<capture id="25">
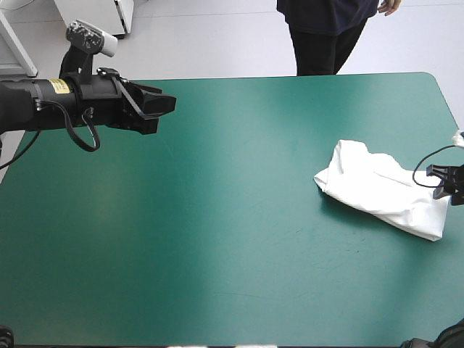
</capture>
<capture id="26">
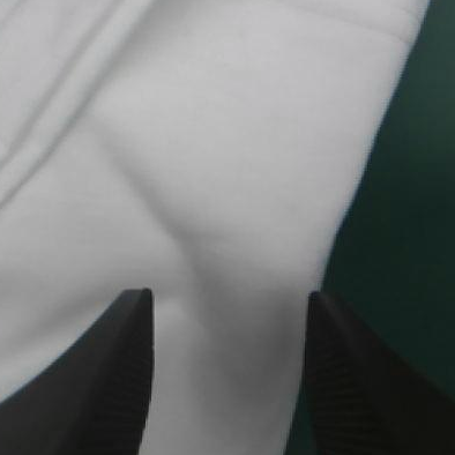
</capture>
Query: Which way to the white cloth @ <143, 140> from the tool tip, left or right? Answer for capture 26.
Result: Left
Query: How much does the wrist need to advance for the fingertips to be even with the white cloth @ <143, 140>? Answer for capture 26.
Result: Around 5.8 cm
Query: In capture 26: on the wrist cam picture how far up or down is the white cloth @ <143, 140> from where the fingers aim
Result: 2.6 cm up
